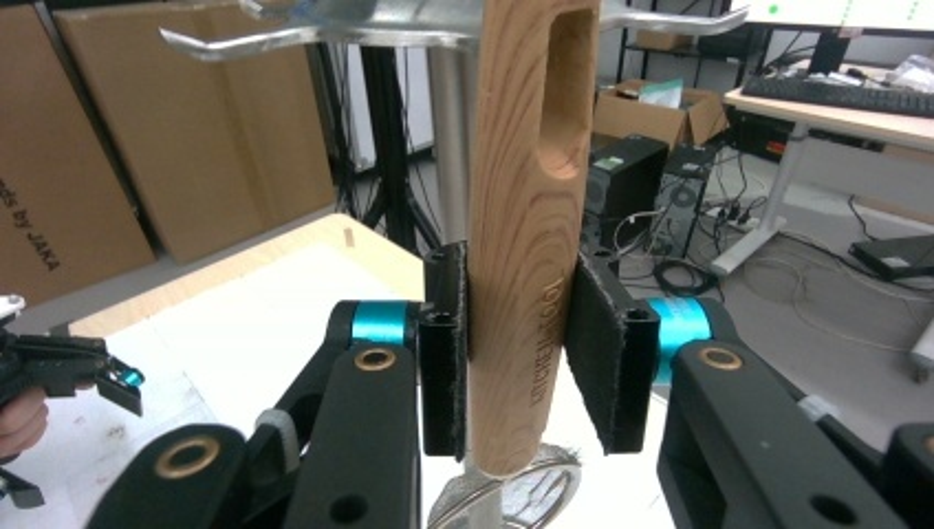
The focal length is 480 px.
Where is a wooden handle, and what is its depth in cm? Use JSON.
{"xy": [540, 34], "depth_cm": 7.3}
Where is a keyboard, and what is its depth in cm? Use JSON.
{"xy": [893, 102], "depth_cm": 115.2}
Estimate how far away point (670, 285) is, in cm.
163.1
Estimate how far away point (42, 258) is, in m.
1.584
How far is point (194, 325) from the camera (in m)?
0.615
